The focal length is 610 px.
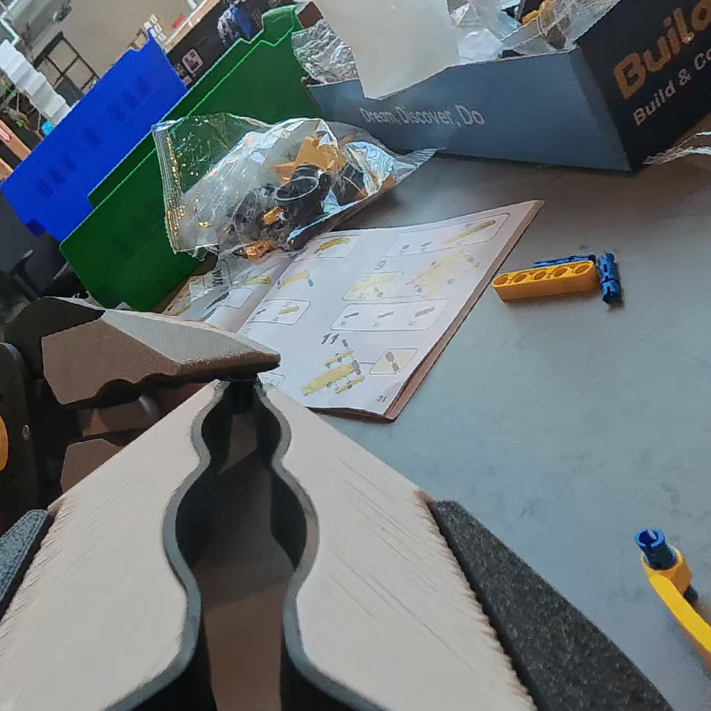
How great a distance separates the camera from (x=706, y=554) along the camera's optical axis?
0.492 feet

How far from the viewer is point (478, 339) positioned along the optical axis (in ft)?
0.852

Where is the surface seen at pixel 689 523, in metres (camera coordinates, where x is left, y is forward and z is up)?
(-0.077, 0.158, -0.042)

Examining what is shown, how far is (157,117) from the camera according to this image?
84.0 cm

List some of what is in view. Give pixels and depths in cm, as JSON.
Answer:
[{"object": "kit box", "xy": [665, 78], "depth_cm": 26.5}, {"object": "parts bag", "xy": [271, 189], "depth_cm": 44.4}, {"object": "booklet", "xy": [388, 292], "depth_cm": 32.7}]

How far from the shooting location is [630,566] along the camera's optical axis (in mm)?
157

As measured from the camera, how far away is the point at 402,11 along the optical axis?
307mm

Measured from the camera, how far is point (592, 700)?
0.068 m

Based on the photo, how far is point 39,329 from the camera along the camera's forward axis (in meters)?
0.203

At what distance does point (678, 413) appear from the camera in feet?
0.601
